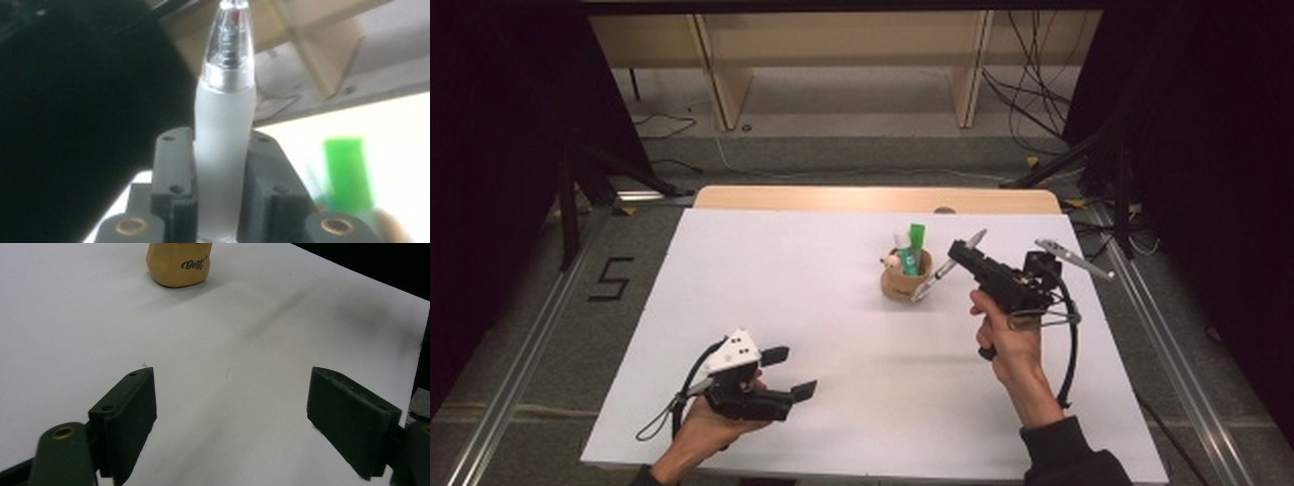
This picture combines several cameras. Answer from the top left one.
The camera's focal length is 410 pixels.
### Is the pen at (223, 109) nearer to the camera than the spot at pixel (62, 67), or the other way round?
the pen at (223, 109)

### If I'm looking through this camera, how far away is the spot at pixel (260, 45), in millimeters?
1867 mm

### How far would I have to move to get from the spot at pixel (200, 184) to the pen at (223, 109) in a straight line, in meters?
0.018 m

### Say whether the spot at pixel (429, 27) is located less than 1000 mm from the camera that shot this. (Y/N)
N

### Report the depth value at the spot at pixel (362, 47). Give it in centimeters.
214.7 cm

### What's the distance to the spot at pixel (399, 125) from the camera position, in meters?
0.447 m

